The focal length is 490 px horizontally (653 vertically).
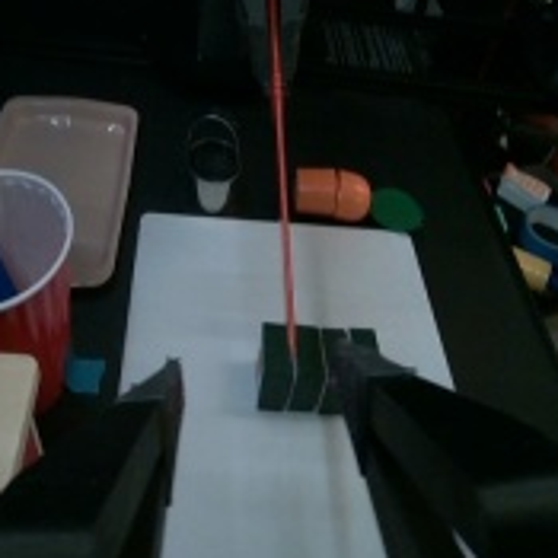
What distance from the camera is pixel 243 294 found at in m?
0.45

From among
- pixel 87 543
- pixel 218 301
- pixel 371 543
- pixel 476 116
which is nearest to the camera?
pixel 87 543

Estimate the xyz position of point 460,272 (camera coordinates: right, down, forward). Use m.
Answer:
(0.182, -0.005, 0.505)

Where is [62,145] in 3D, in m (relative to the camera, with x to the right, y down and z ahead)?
(-0.242, -0.112, 0.536)

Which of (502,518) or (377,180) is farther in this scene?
(377,180)

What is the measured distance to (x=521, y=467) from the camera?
80mm

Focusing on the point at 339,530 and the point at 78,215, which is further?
the point at 78,215

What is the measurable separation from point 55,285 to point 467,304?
36.8 cm

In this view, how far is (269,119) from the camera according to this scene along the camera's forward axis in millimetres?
613

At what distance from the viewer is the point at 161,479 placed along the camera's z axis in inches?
4.63

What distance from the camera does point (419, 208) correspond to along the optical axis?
538 millimetres

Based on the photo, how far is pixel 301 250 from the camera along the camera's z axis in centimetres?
49.0

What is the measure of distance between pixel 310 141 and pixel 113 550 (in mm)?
548

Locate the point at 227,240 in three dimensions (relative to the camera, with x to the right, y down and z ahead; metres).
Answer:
(-0.051, -0.028, 0.484)

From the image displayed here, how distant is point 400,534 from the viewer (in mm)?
112

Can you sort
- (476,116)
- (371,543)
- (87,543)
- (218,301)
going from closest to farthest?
1. (87,543)
2. (371,543)
3. (218,301)
4. (476,116)

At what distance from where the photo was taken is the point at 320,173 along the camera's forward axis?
0.51 m

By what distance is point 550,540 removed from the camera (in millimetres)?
74

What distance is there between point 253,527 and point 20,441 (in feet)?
0.54

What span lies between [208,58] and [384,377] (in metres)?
0.58

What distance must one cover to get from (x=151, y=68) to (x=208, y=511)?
0.47 m

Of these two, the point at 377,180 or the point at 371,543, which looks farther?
the point at 377,180

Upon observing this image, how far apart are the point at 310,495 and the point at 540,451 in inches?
11.22
